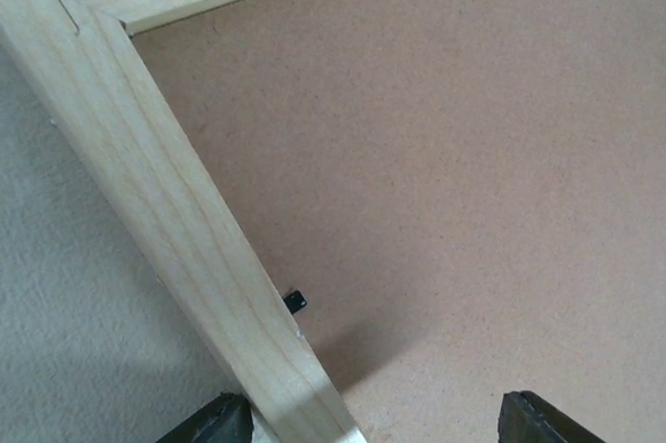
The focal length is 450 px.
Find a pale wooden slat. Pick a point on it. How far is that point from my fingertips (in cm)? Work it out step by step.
Where the fingertips would meet: pixel (374, 418), depth ≈ 9.5 cm
Pale wooden slat: pixel (83, 64), depth ≈ 7.7 cm
Forward = object depth - fingertip depth = 7.7 - 9.5 = -1.8 cm
Right of the fingertips ≈ -5.1 cm
Down from the fingertips ≈ -6.8 cm
Total distance = √(forward² + right² + down²) = √((-1.8)² + (-5.1)² + (-6.8)²) = 8.7 cm
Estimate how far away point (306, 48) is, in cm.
10.4
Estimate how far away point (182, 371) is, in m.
0.092
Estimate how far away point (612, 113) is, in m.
0.173
